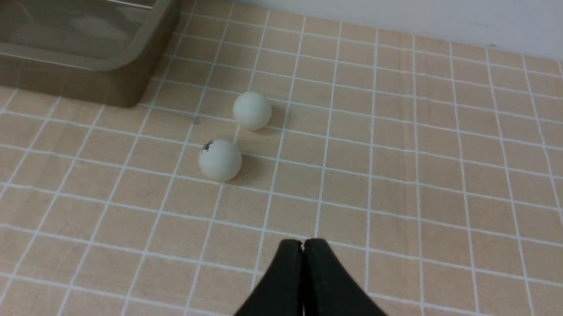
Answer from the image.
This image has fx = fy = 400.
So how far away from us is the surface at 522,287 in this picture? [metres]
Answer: 0.358 m.
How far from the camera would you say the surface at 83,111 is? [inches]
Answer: 16.6 in.
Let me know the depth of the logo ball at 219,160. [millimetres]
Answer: 361 mm.
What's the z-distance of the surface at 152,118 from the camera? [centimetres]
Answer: 42.4 cm.
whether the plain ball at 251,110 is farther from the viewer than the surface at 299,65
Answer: No.
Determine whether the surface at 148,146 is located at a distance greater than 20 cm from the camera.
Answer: Yes.
